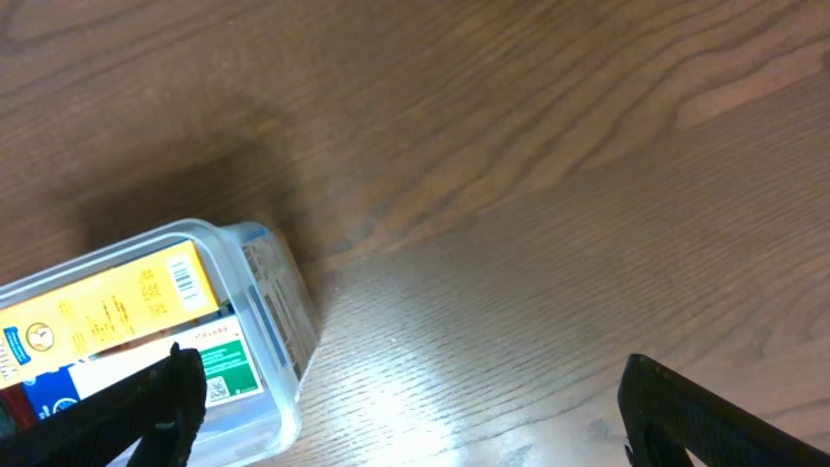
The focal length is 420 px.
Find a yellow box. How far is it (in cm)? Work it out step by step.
Position in the image: (148, 293)
Edge pixels: (85, 279), (109, 346)
Size in the image = sqrt((109 - 85)^2 + (346 - 279)^2) = 71 px
Real size: about 3.8 cm
Depth = focal length * real size / size in the image = 420 * 3.8 / 71 = 22.5 cm
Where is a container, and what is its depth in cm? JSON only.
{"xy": [249, 430], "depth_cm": 25.5}
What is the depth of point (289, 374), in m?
0.23
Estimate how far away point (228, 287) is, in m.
0.22
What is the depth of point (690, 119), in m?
0.29
